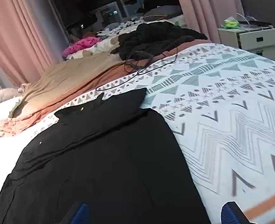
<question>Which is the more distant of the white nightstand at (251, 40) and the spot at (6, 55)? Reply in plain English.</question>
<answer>I think the spot at (6, 55).</answer>
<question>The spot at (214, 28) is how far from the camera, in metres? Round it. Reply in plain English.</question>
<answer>The depth is 1.6 m.</answer>
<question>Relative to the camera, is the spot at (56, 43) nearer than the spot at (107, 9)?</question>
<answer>Yes</answer>
